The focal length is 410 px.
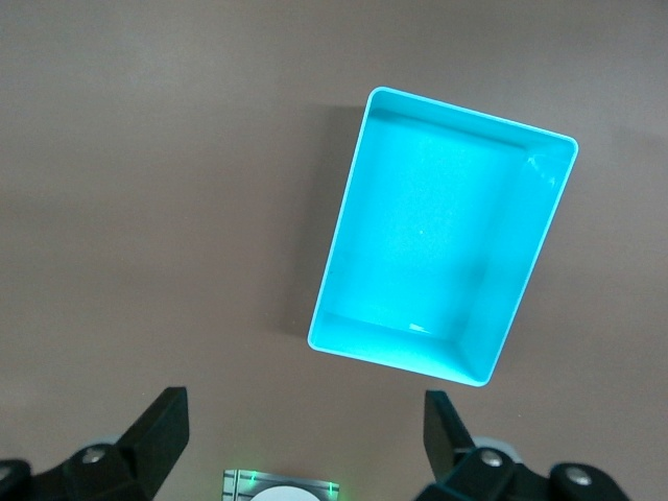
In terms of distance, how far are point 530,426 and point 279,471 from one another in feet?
1.38

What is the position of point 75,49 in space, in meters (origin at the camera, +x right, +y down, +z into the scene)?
(-0.333, -0.259, 0.511)

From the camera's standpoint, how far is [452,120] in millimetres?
494

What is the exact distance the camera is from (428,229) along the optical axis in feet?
1.86

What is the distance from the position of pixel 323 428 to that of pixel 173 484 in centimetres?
28.2

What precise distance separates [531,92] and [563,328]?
13.53 inches

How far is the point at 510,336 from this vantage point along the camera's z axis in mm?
608

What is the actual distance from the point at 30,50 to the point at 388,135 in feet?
1.54

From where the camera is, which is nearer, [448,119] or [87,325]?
[448,119]

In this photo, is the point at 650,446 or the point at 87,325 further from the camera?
the point at 650,446

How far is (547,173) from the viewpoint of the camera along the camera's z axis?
1.540ft

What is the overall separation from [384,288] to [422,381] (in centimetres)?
16.5

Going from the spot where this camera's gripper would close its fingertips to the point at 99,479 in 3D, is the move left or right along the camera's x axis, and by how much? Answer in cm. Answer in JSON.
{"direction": "left", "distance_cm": 4.6}

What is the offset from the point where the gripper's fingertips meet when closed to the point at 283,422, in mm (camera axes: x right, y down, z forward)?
(-75, 215, 486)

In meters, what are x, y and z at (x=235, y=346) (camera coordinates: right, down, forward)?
(-0.154, 0.143, 0.616)

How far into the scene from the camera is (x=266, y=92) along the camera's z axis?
0.52 metres

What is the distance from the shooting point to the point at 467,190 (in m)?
0.55

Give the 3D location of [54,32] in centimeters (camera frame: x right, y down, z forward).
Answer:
(-35.6, -27.7, 50.6)

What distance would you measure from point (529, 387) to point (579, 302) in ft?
0.51

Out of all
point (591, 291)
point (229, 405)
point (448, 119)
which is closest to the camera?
point (448, 119)

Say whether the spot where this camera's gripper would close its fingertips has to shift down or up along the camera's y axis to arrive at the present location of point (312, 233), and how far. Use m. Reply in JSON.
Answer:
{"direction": "up", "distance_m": 0.086}

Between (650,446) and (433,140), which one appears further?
(650,446)

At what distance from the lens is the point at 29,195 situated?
559 mm

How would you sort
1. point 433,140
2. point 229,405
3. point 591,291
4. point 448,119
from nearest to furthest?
point 448,119
point 433,140
point 591,291
point 229,405

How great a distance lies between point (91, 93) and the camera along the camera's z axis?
0.52 metres

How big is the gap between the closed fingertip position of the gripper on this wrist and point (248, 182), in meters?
0.43

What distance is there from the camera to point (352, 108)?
1.730ft
